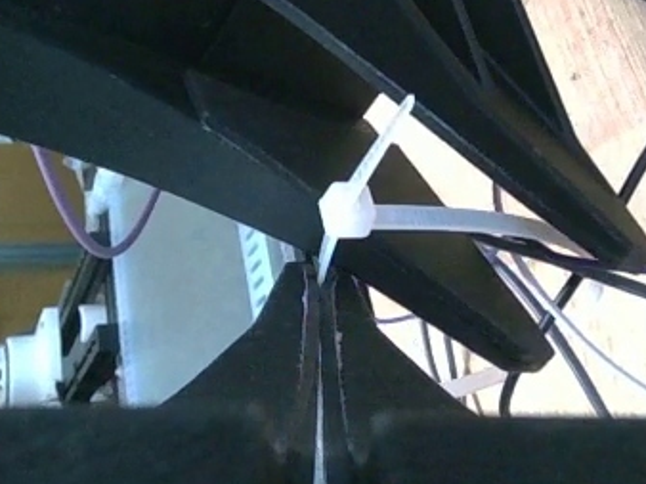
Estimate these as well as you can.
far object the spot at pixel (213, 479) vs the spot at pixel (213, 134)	The spot at pixel (213, 134)
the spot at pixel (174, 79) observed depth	139 millimeters
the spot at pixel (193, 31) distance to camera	142 millimeters
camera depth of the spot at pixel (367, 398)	83 millimeters
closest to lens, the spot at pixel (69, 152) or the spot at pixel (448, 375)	The spot at pixel (69, 152)
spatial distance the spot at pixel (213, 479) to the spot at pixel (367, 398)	50 millimeters
